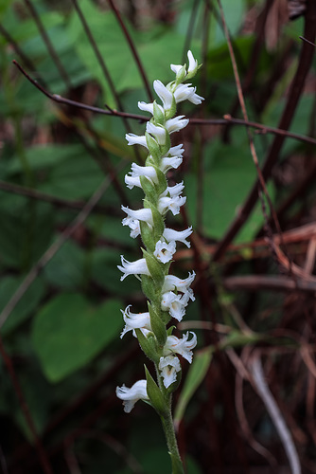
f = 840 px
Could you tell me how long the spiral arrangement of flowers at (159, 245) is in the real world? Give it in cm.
11

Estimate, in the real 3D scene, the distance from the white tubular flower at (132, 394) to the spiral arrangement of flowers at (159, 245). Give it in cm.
5

